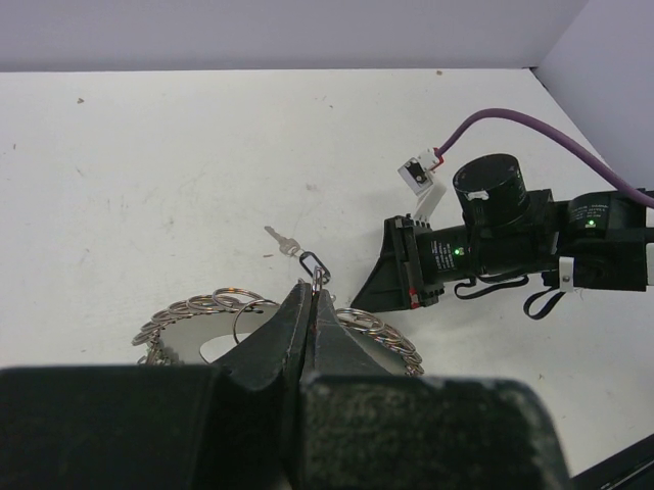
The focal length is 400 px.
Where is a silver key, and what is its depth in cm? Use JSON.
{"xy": [289, 247], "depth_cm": 51.0}
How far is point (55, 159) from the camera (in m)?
0.489
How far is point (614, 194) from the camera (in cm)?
34.3
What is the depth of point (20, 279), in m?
0.411
